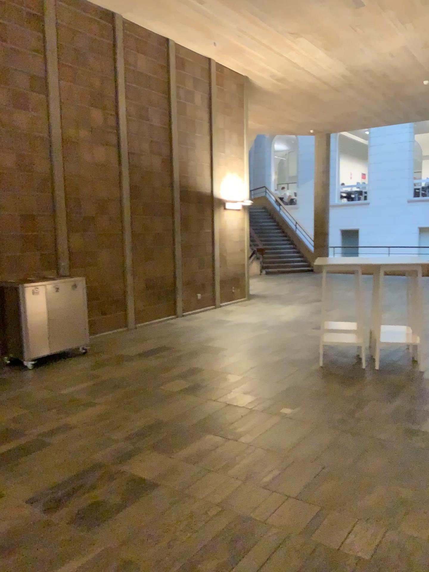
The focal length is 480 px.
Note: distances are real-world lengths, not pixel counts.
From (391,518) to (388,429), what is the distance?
1175 mm

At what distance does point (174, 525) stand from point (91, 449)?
3.69ft

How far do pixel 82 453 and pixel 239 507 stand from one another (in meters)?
1.27

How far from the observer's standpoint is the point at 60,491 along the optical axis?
9.50 ft

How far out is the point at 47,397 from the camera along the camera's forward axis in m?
4.50

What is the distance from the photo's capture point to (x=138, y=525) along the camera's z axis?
2553 mm

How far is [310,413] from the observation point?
400 centimetres

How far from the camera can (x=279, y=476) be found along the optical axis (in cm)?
302

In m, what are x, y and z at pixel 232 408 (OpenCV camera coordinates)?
(0.15, 1.08, 4.15)

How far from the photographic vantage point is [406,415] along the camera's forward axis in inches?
154

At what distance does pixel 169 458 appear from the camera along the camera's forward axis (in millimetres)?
3291

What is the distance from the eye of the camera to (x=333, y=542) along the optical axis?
2.38 meters

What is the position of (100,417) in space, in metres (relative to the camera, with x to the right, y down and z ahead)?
(-0.96, 1.12, 4.01)

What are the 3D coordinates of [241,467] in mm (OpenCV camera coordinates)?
(170, 1201, 3146)

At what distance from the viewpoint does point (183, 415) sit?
403cm
